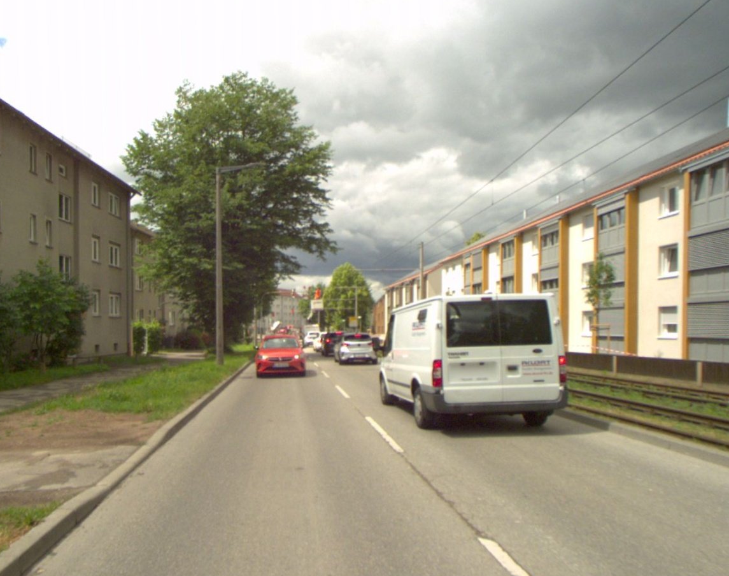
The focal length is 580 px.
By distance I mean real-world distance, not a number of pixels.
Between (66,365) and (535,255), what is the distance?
30.8 metres

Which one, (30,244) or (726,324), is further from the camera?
(726,324)

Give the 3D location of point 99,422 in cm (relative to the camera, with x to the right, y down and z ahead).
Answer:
(-475, 237, 951)

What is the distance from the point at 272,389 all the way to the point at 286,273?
2079 cm

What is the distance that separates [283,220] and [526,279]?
60.4 feet

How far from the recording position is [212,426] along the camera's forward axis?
9888mm

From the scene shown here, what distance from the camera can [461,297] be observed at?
57.2 metres

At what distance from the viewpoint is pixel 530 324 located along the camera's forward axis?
8450 mm

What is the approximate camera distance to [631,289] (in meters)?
29.4

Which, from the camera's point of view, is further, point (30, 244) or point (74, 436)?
point (30, 244)

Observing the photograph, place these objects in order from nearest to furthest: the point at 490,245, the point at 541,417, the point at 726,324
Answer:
the point at 541,417
the point at 726,324
the point at 490,245

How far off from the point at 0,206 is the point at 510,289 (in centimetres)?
3465

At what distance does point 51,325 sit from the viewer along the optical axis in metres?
16.9

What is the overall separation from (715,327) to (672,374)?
24.1ft

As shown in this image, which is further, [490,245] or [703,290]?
[490,245]

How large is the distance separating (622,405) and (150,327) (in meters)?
29.8

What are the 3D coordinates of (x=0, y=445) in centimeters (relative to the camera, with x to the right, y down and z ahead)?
(-532, 226, 758)

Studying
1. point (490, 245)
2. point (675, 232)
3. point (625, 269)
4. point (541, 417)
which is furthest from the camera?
point (490, 245)

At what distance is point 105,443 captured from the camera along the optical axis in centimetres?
792

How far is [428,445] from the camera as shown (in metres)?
8.36

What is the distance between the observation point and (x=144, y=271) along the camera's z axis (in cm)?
3473

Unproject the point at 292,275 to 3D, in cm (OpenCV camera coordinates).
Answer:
(-512, -76, 3794)

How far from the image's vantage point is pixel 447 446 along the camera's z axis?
27.4 ft
